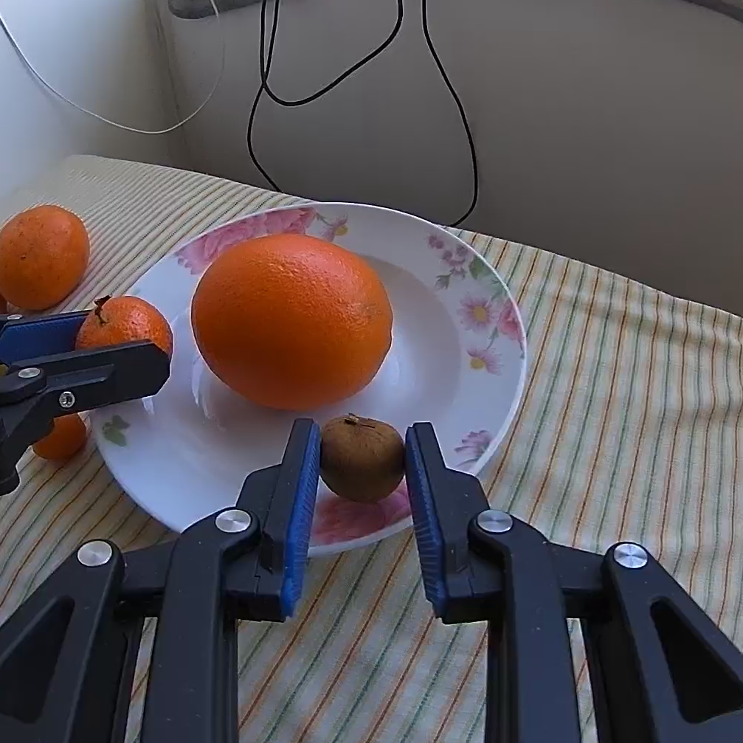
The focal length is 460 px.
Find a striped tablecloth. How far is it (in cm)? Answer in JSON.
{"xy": [685, 444], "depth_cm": 15.3}
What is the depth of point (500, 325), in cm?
17.1
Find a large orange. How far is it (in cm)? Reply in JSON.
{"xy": [292, 318], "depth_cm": 14.2}
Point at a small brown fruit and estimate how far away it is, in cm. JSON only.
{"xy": [361, 458], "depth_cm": 11.2}
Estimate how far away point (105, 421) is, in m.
0.147
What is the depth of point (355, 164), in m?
0.484
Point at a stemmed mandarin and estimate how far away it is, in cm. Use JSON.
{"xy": [126, 326], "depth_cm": 13.8}
